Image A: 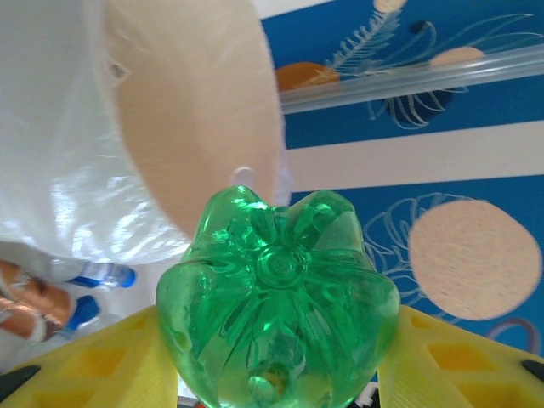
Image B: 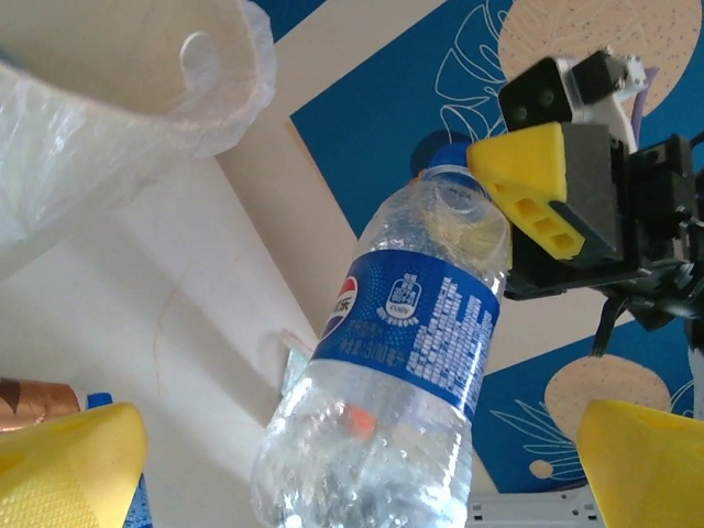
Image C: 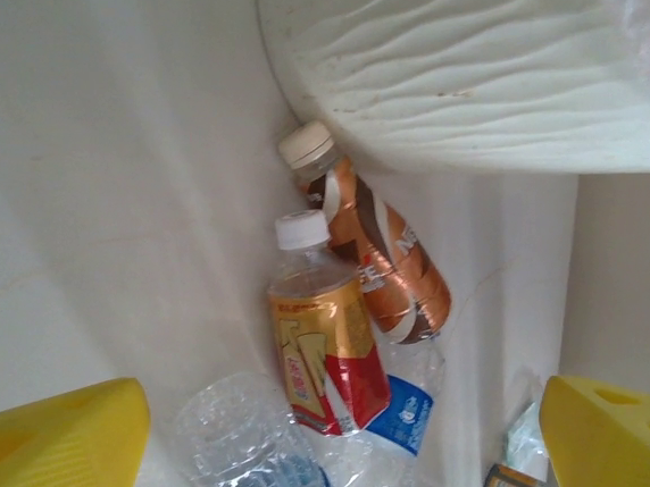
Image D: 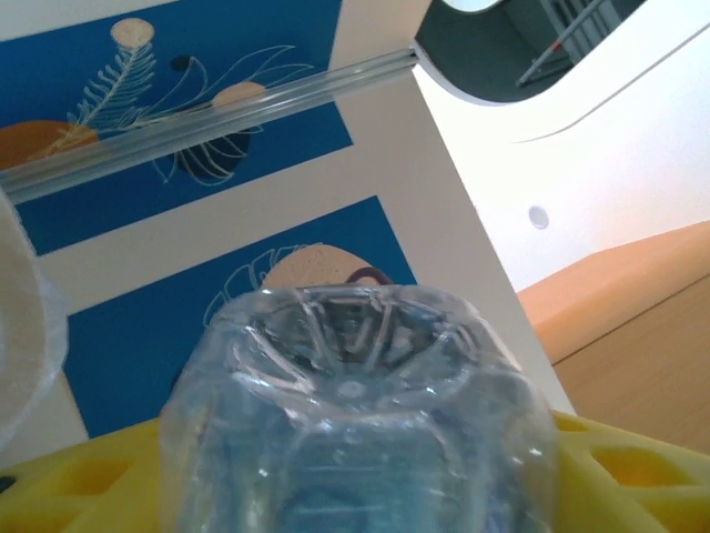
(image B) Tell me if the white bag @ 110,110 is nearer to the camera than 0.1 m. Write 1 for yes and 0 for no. 0
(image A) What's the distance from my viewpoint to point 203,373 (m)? Roughly 0.078 m.
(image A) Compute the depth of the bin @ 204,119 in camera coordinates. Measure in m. Around 0.396 m.
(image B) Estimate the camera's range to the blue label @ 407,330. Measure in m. About 0.127 m.
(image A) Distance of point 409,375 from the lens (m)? Its depth is about 0.062 m.
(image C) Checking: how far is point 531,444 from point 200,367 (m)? Estimated: 0.495 m.
